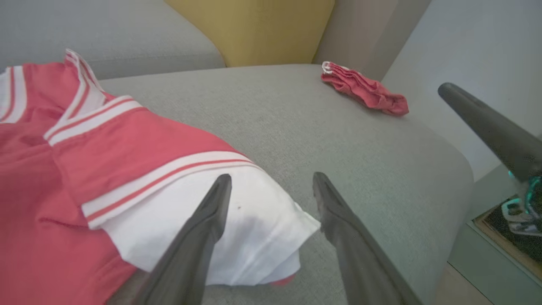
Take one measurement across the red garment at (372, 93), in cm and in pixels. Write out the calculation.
Actual span ~ 21.3 cm
Edge pixels: (322, 67), (407, 112)
Span in the image = sqrt((407 - 322)**2 + (112 - 67)**2) = 96 px
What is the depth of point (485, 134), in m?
0.116
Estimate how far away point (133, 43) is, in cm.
44.9
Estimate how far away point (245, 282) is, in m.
0.131
